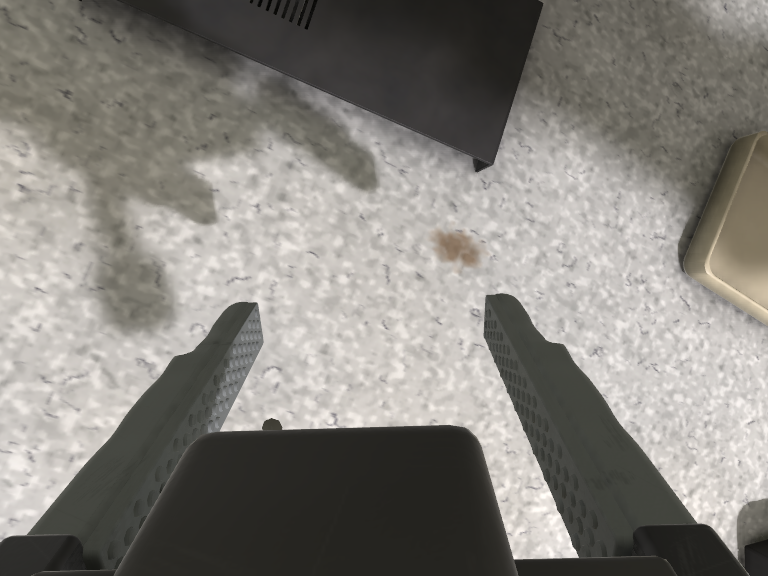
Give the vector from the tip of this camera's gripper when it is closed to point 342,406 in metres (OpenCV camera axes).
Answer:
(-0.019, 0.056, 0.093)

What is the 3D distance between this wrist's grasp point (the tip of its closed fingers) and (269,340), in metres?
0.101

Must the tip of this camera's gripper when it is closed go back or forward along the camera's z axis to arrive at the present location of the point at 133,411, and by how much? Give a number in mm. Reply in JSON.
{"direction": "back", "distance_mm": 62}

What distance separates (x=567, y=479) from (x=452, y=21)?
0.243 metres

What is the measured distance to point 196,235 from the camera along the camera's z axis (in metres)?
0.239

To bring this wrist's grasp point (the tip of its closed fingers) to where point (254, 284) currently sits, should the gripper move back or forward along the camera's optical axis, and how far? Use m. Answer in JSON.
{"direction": "forward", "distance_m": 0.079}

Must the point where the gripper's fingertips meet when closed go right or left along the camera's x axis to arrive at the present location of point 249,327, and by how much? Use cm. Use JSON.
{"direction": "left", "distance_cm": 4.1}

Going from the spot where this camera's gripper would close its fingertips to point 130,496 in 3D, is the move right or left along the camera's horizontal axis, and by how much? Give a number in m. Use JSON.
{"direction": "left", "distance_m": 0.042}

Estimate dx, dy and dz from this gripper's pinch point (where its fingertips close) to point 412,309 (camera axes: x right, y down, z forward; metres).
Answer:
(0.021, 0.001, 0.102)

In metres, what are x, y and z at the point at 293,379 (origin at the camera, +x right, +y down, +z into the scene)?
(-0.050, 0.050, 0.253)

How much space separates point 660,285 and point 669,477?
0.135m

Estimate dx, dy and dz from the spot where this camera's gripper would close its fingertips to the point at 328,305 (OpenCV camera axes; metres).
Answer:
(-0.027, -0.002, 0.089)

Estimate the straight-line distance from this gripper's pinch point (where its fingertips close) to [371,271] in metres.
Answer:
0.097

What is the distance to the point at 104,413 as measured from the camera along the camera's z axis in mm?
230

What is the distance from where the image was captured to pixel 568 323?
0.298m

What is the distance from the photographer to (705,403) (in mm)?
330

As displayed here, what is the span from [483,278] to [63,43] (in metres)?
0.249

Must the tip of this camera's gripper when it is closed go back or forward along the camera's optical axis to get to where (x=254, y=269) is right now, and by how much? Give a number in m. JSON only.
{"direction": "forward", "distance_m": 0.078}

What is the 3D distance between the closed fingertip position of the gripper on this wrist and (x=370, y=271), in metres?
0.097

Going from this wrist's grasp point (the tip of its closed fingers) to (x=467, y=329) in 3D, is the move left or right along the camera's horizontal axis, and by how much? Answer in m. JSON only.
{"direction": "right", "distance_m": 0.055}
